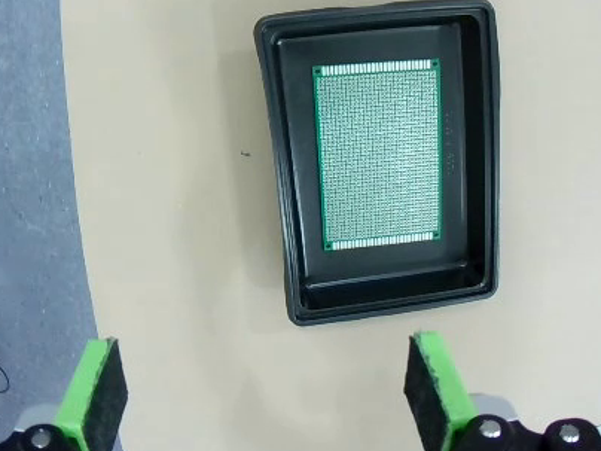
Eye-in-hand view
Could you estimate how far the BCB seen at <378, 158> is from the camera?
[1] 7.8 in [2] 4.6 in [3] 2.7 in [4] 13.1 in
4

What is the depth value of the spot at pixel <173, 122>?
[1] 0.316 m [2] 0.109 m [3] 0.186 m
1

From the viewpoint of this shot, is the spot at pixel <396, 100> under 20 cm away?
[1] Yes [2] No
2

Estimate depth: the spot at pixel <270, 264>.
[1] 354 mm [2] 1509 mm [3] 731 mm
1

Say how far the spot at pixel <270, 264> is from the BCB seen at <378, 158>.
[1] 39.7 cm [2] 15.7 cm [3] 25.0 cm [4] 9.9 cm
4

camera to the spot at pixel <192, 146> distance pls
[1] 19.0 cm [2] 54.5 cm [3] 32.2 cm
3

